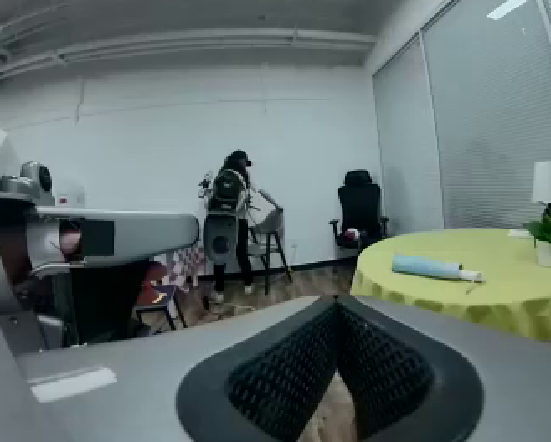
From the viewpoint of this photo, the point at (235, 0) is 2.40 m away.
The scene depth at the point at (109, 119) is 2.93 m.
The estimated depth of the point at (247, 277) from the camera is 2.79 m.
